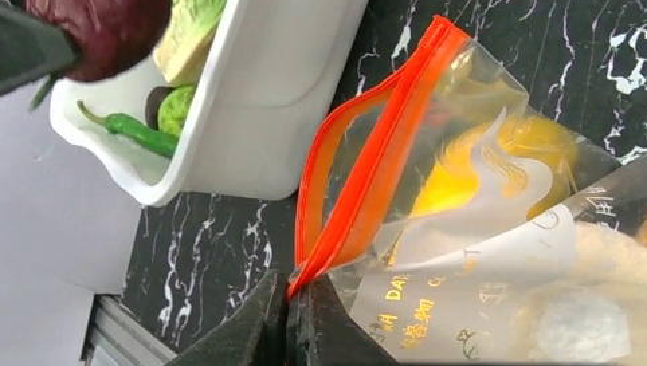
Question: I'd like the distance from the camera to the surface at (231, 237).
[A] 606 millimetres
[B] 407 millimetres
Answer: A

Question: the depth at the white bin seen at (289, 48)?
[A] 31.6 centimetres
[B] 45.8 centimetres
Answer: B

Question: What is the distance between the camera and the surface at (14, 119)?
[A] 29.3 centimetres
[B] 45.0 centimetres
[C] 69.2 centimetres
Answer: C

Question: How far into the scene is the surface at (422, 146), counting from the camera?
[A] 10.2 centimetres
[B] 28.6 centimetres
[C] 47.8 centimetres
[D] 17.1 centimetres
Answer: D

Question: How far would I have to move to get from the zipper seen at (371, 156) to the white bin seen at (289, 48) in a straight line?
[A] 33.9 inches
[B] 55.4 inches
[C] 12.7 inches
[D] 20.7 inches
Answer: C

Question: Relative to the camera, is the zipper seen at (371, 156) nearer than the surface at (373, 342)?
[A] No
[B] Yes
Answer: A

